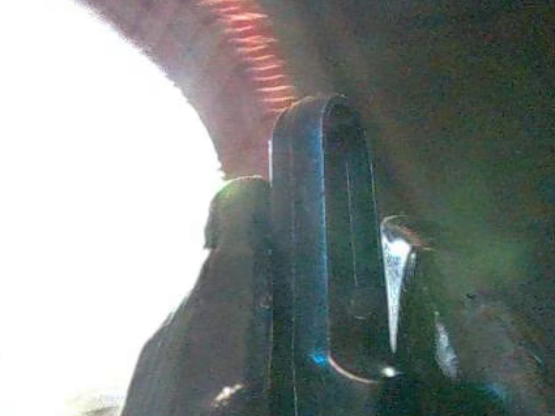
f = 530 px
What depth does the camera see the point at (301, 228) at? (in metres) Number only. 0.081
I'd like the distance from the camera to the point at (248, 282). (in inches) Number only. 2.8
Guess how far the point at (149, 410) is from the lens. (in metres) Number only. 0.059
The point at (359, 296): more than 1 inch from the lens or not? Yes.
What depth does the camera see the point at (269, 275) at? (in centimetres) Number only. 7.6
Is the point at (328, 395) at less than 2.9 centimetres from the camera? No.
